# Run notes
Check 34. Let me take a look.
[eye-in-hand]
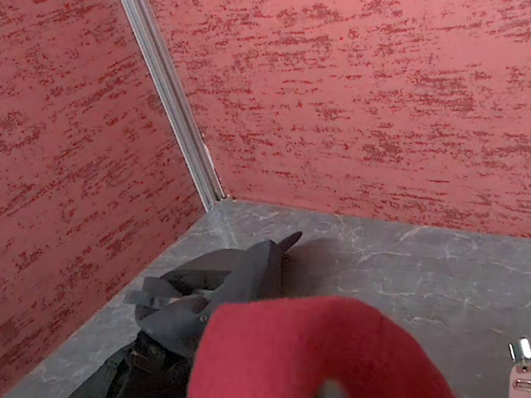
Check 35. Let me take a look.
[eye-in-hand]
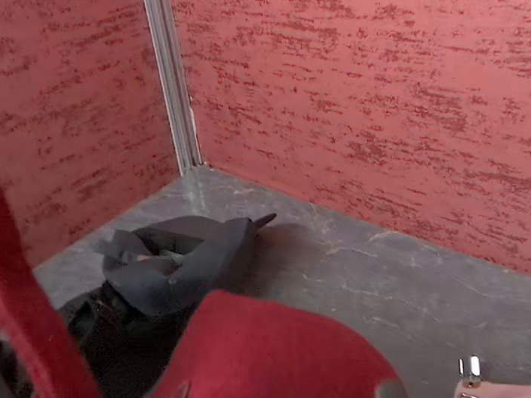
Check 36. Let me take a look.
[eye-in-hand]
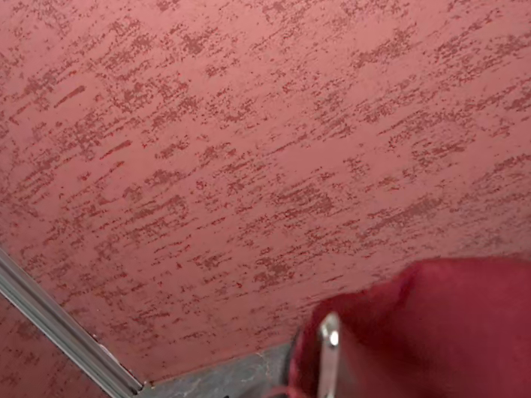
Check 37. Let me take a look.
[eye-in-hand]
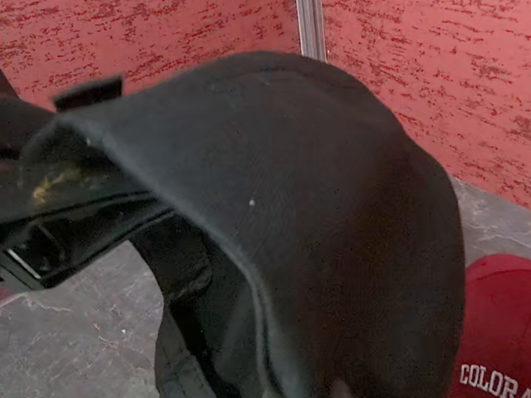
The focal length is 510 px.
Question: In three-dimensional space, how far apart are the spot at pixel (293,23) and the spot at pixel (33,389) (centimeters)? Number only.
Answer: 64.0

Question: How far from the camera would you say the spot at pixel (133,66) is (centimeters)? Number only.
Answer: 75.5

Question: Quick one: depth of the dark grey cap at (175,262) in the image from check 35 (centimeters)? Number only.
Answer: 62.4

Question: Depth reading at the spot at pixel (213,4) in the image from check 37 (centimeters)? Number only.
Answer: 78.8

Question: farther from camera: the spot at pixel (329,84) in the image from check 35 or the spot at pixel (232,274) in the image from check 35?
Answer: spot at pixel (329,84) in the image from check 35

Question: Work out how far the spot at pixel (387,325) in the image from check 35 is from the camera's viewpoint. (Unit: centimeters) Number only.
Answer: 62.6

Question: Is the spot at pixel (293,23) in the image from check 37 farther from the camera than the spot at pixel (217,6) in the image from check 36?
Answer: Yes.

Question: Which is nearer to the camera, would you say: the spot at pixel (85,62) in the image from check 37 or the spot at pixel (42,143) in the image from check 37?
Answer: spot at pixel (42,143) in the image from check 37

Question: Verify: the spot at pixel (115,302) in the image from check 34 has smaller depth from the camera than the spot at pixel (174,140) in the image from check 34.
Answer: Yes.

